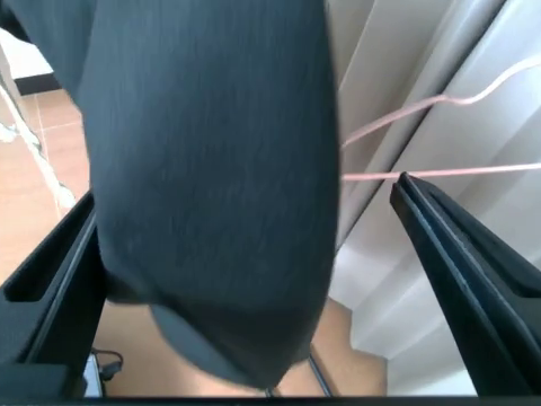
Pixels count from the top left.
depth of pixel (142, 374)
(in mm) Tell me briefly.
Roughly 1006 millimeters from the viewpoint.

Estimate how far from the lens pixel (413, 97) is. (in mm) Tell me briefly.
Depth: 705 millimeters.

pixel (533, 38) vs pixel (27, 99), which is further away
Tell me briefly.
The more distant is pixel (27, 99).

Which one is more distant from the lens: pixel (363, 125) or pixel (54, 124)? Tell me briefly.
That would be pixel (54, 124).

